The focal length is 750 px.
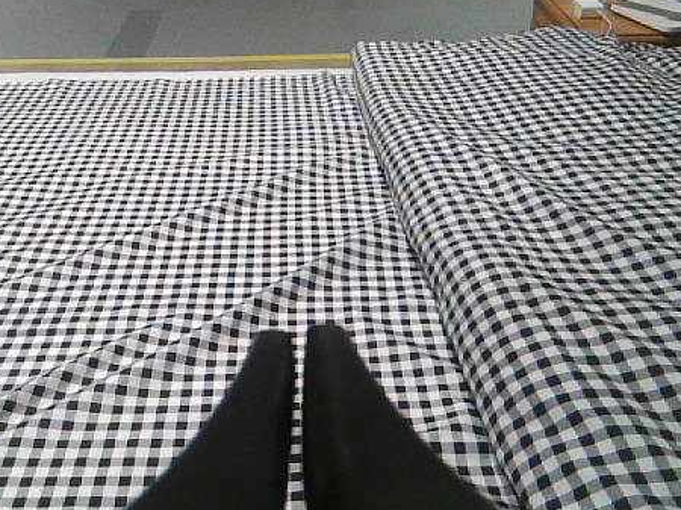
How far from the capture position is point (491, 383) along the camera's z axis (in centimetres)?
68.1

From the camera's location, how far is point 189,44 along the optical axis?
3256 mm

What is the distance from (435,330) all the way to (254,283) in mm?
218

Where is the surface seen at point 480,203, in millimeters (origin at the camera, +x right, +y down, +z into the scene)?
(165, -61, 891)

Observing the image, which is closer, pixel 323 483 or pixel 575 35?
pixel 323 483

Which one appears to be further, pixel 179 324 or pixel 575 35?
pixel 575 35

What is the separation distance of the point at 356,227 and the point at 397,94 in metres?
0.316

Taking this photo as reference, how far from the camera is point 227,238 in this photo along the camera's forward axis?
3.170ft

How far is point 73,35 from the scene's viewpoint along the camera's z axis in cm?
338.0

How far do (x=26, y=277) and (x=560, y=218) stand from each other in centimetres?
62.5

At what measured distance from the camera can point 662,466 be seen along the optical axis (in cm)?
56.2

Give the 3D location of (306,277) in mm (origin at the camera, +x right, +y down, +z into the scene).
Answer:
(-40, 27, 887)

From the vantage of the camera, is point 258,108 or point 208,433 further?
point 258,108

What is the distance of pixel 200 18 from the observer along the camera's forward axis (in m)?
3.561

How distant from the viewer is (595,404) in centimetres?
61.0

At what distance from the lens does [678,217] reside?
2.749ft

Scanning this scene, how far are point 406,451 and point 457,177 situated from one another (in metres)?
0.880

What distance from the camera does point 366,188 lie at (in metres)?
1.071

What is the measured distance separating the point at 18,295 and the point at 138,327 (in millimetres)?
162

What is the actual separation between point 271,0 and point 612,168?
125.64 inches

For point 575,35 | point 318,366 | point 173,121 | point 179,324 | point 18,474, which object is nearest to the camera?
point 318,366

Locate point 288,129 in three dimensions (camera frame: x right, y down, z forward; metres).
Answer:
(-0.088, -0.212, 1.254)

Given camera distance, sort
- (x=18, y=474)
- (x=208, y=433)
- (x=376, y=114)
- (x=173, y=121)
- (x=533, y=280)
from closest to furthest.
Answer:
(x=208, y=433) → (x=18, y=474) → (x=533, y=280) → (x=376, y=114) → (x=173, y=121)
